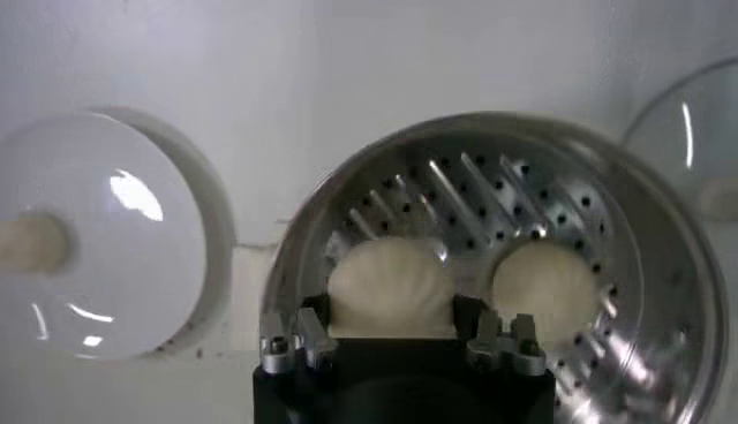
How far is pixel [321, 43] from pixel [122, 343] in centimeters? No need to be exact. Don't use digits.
forty-seven centimetres
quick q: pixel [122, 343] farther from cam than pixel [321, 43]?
yes
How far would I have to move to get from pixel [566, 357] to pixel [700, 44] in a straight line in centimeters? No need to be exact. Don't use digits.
thirty-six centimetres
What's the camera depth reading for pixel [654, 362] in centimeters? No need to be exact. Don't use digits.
twenty-eight centimetres
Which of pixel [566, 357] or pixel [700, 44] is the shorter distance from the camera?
pixel [566, 357]
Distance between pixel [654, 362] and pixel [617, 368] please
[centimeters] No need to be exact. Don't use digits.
three centimetres
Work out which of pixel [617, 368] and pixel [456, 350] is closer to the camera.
pixel [456, 350]
